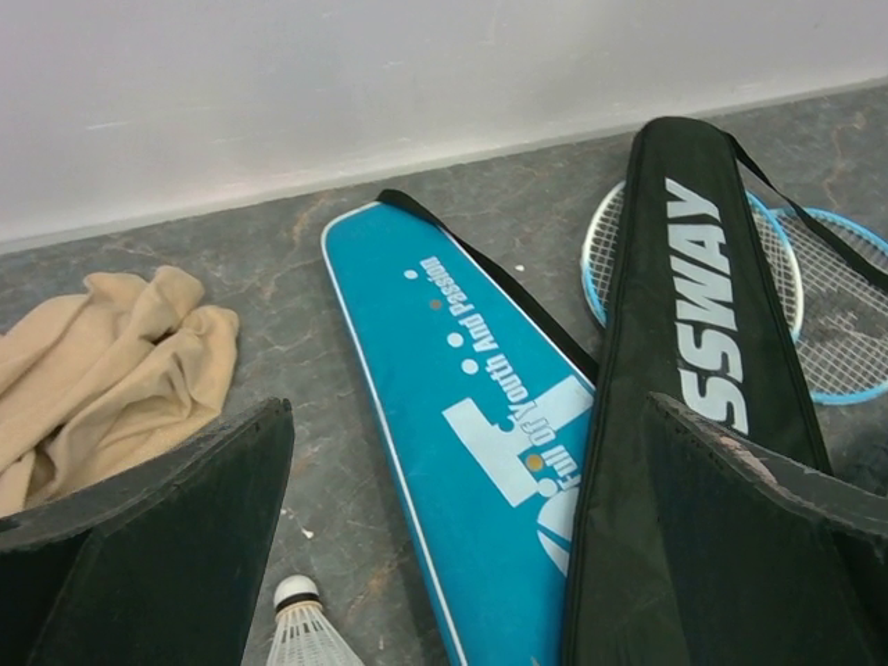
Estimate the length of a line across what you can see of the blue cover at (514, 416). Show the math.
Physical size: about 15.4 cm
Opposite edges: (389, 456), (592, 393)
Size in the image = sqrt((592 - 389)^2 + (456 - 393)^2) = 213 px
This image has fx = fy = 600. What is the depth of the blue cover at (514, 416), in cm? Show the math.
Depth = focal length * physical size / size in the image = 600 * 15.4 / 213 = 43.4 cm
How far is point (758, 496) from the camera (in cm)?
8.8
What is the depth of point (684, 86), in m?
0.69
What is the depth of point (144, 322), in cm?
41.0
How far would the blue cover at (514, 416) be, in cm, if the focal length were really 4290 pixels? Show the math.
Depth = focal length * physical size / size in the image = 4290 * 15.4 / 213 = 310.2 cm
